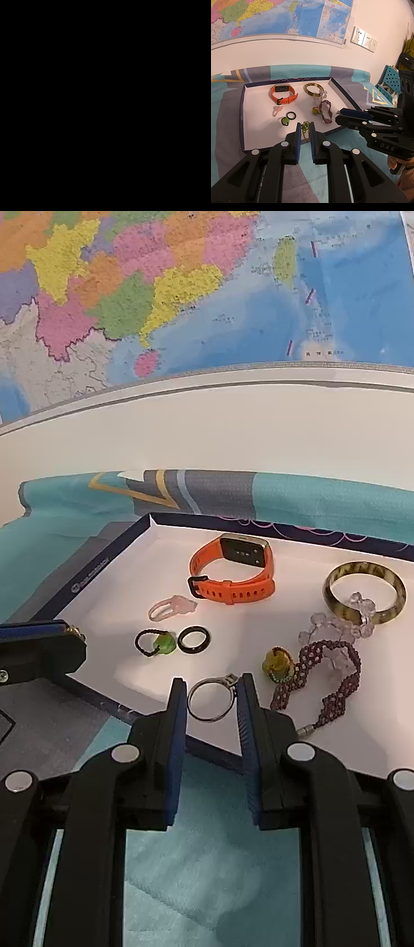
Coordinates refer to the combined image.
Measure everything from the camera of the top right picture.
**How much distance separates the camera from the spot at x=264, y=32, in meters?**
It's about 0.208 m away.

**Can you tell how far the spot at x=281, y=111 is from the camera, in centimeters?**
Depth: 22.0 cm.

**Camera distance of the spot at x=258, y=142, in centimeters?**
It's about 15.1 cm away.

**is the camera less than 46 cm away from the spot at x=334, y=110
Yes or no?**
yes

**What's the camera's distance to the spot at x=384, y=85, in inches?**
Somewhere near 29.1 in.

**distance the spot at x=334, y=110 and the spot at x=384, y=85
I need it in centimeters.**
Around 81.8 cm.

